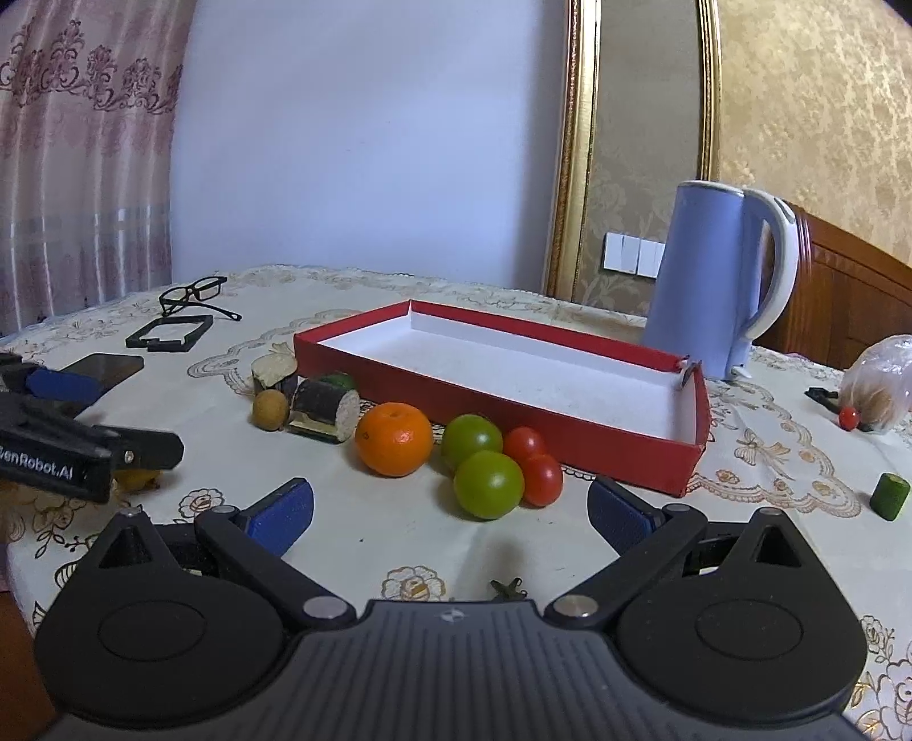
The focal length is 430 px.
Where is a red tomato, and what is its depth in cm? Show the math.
Pixel: (542, 474)
Edge pixels: (538, 454), (546, 505)
Size in pixels = √((546 − 538)² + (505 − 454)²) = 52 px
Actual size ≈ 2.7 cm
Distance from the camera = focal length × actual size / size in pixels = 430 × 2.7 / 52 = 22.3 cm
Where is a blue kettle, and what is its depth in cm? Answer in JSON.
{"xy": [704, 314], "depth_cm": 42.7}
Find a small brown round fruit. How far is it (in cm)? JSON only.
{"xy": [271, 404], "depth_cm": 25.9}
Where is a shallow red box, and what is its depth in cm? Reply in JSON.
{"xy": [613, 410], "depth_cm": 33.2}
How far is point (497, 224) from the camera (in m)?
1.06
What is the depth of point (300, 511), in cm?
11.9
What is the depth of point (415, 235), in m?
1.09
